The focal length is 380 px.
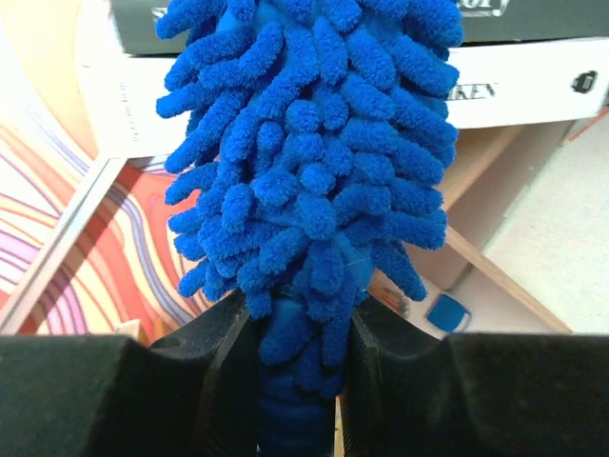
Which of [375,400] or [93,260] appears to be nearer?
[375,400]

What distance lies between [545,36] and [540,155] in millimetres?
376

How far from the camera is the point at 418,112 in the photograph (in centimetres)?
9.7

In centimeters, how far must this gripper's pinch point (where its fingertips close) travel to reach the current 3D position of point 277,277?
4.6

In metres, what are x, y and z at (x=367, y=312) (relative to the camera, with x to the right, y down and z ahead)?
(0.016, 0.022, 0.096)

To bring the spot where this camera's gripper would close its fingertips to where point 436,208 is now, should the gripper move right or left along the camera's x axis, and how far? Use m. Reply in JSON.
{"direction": "right", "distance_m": 0.038}

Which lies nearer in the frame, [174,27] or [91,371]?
[91,371]

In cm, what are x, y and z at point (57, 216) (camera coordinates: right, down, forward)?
(-34.1, -1.6, 51.1)

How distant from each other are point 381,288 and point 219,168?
0.492 meters

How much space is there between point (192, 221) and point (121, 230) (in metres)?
0.498

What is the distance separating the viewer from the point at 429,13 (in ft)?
0.311

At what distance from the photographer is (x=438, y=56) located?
0.335ft

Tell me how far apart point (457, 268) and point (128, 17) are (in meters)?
0.483

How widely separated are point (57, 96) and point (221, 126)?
50.1 cm

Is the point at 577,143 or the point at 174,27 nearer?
the point at 174,27

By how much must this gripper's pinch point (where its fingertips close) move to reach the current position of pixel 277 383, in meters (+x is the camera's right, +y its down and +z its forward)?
(-0.006, 0.026, -0.043)

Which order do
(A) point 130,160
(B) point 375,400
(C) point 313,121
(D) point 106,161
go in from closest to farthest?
(B) point 375,400 → (C) point 313,121 → (D) point 106,161 → (A) point 130,160

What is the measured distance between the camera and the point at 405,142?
0.322ft

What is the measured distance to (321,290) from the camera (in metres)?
0.096

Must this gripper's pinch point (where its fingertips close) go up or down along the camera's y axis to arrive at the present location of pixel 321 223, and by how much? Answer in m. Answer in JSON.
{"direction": "up", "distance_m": 0.019}

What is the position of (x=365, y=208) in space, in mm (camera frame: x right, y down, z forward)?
(16, -5, 97)

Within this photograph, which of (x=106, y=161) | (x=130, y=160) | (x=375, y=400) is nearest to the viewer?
(x=375, y=400)

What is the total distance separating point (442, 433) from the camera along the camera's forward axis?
4.3 centimetres

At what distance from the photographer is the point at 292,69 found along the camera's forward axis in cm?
9.4

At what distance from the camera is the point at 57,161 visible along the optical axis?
0.497 metres

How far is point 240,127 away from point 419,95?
0.050 m

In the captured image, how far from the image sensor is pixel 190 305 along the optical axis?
61.8 cm
